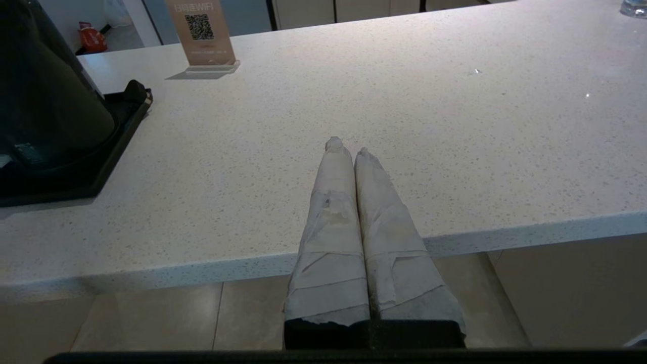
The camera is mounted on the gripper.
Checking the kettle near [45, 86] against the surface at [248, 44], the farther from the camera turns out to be the surface at [248, 44].
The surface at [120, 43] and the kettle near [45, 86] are 3276 millimeters apart.
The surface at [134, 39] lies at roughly 3022 millimeters from the camera.
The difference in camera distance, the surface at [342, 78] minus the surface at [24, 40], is 205 millimeters.
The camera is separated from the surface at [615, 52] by 529 millimeters.
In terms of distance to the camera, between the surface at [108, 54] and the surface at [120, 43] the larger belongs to the surface at [120, 43].
